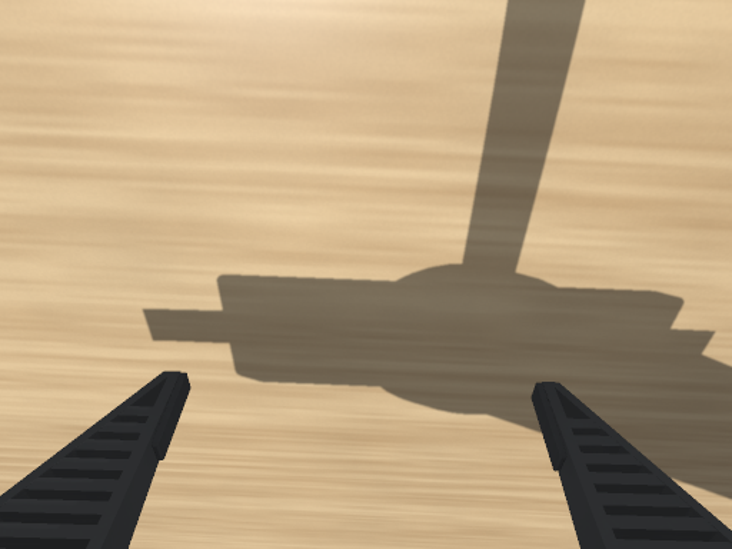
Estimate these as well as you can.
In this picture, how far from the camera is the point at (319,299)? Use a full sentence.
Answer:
The range from the camera to the point at (319,299) is 14.5cm.
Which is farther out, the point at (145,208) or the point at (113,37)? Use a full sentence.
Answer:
For the point at (145,208) versus the point at (113,37), the deeper object is the point at (145,208).
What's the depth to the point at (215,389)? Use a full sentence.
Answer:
The image puts the point at (215,389) at a depth of 17.2cm.
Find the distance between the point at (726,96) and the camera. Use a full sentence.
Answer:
Along the camera's viewing axis, the point at (726,96) is 10.7cm out.
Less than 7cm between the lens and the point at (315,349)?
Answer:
no
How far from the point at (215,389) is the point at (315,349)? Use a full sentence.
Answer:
The 3D distance between the point at (315,349) and the point at (215,389) comes to 4.1cm.
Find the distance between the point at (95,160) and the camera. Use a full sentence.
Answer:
From where the picture was taken, the point at (95,160) is about 12.1cm away.
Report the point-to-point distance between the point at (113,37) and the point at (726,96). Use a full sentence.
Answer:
A straight line from the point at (113,37) to the point at (726,96) would be 12.9cm long.
